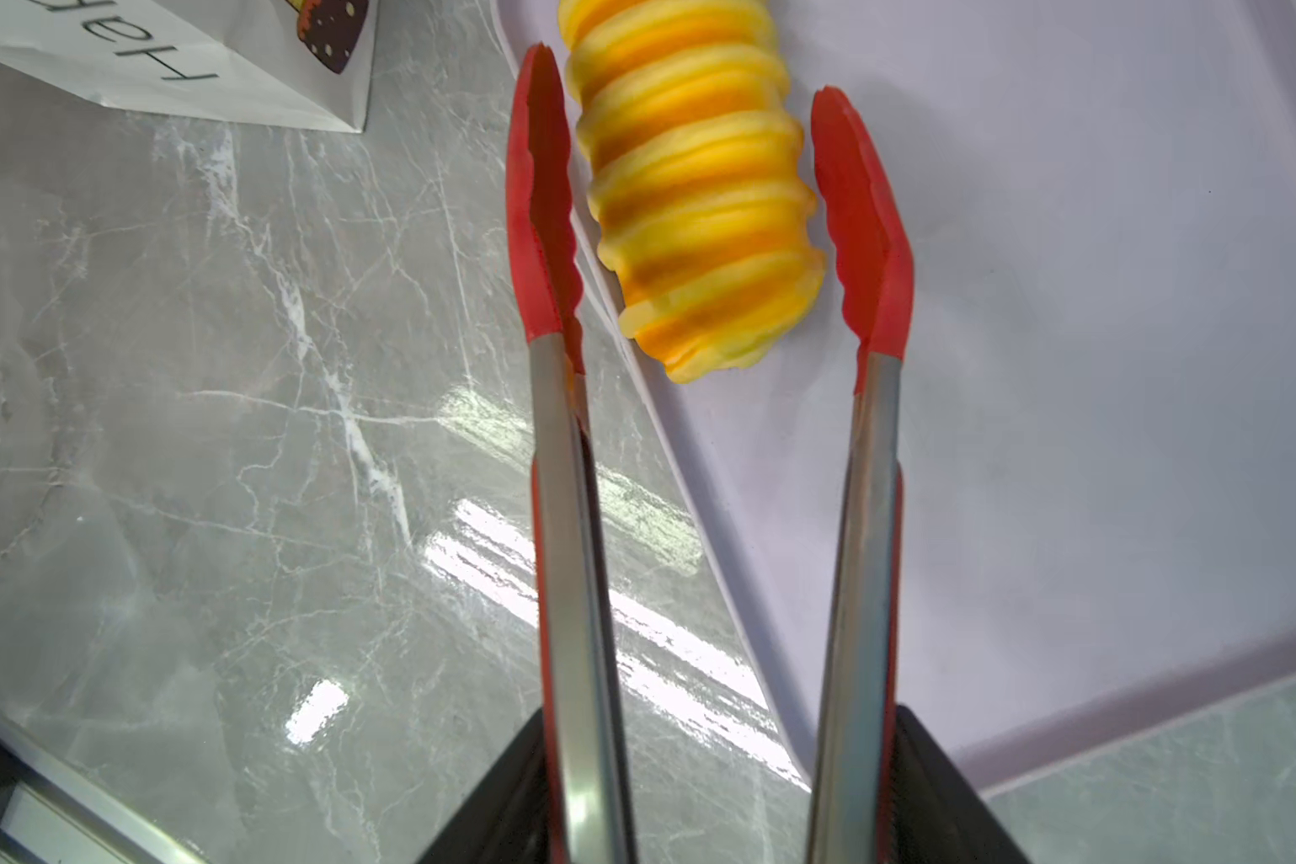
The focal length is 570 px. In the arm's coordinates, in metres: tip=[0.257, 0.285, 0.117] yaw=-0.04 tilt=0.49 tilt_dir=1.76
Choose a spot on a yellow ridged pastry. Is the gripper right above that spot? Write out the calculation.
Yellow ridged pastry: at (676, 72)
Where the gripper would land: (762, 574)
Gap right in the picture ≈ -0.020 m
Gap up in the picture ≈ 0.136 m
Picture right, in the arm's axes = (cos(yaw), sin(yaw)) = (cos(-0.04), sin(-0.04)) = (0.999, -0.040)
Picture up, in the arm's axes = (-sin(yaw), cos(yaw)) = (0.040, 0.999)
Move = gap right × picture right + gap up × picture up = -0.020 × (0.999, -0.040) + 0.136 × (0.040, 0.999) = (-0.015, 0.137) m
Goal = tip + move = (0.257, 0.285) + (-0.015, 0.137) = (0.242, 0.422) m
Length of the move = √((-0.015)² + 0.137²) = 0.138 m
Lined up (within 0.02 m)? 0.138 ≥ 0.02, so no
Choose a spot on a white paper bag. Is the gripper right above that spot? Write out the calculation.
White paper bag: at (210, 18)
Where the gripper would land: (762, 574)
Gap right in the picture ≈ -0.151 m
Gap up in the picture ≈ 0.152 m
Picture right, in the arm's axes = (cos(yaw), sin(yaw)) = (cos(-0.04), sin(-0.04)) = (0.999, -0.040)
Picture up, in the arm's axes = (-sin(yaw), cos(yaw)) = (0.040, 0.999)
Move = gap right × picture right + gap up × picture up = -0.151 × (0.999, -0.040) + 0.152 × (0.040, 0.999) = (-0.145, 0.158) m
Goal = tip + move = (0.257, 0.285) + (-0.145, 0.158) = (0.112, 0.443) m
Length of the move = √((-0.145)² + 0.158²) = 0.214 m
Lined up (within 0.02 m)? 0.214 ≥ 0.02, so no
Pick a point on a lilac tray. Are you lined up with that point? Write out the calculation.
Lilac tray: at (1198, 450)
Where the gripper would land: (762, 574)
Gap right in the picture ≈ 0.137 m
Gap up in the picture ≈ 0.041 m
Picture right, in the arm's axes = (cos(yaw), sin(yaw)) = (cos(-0.04), sin(-0.04)) = (0.999, -0.040)
Picture up, in the arm's axes = (-sin(yaw), cos(yaw)) = (0.040, 0.999)
Move = gap right × picture right + gap up × picture up = 0.137 × (0.999, -0.040) + 0.041 × (0.040, 0.999) = (0.139, 0.035) m
Goal = tip + move = (0.257, 0.285) + (0.139, 0.035) = (0.396, 0.320) m
Length of the move = √(0.139² + 0.035²) = 0.143 m
Lined up (within 0.02 m)? 0.143 ≥ 0.02, so no
